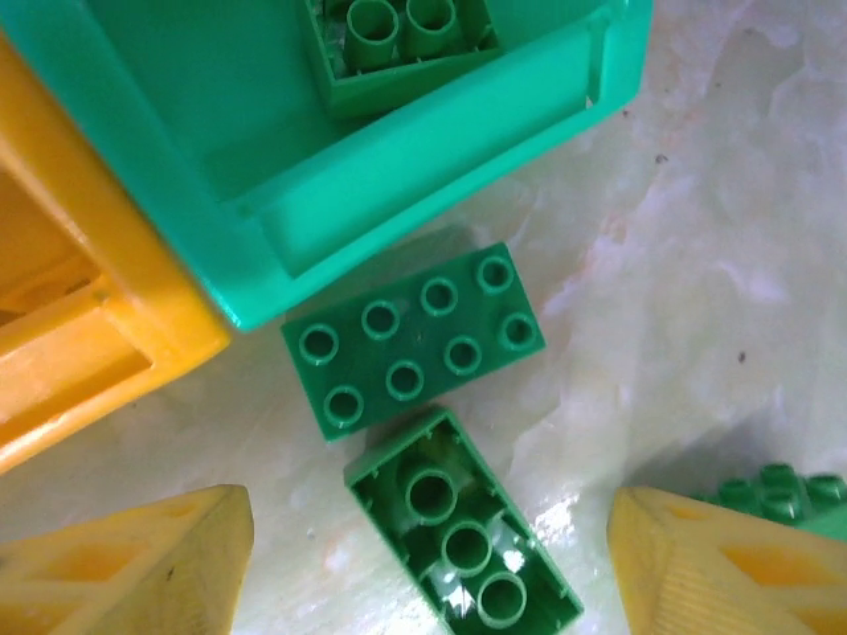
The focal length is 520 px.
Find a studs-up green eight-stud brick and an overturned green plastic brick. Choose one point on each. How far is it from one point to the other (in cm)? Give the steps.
Studs-up green eight-stud brick: at (413, 338), depth ≈ 13.1 cm
Overturned green plastic brick: at (463, 543), depth ≈ 13.4 cm
Offset across the image ≈ 5.5 cm
Depth offset = 13.4 - 13.1 = 0.3 cm
Straight-line distance = √(offset across the image² + depth offset²) = √(5.5² + 0.3²) = 5.5 cm
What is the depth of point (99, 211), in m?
0.088
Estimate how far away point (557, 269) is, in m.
0.163
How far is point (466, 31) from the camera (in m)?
0.147
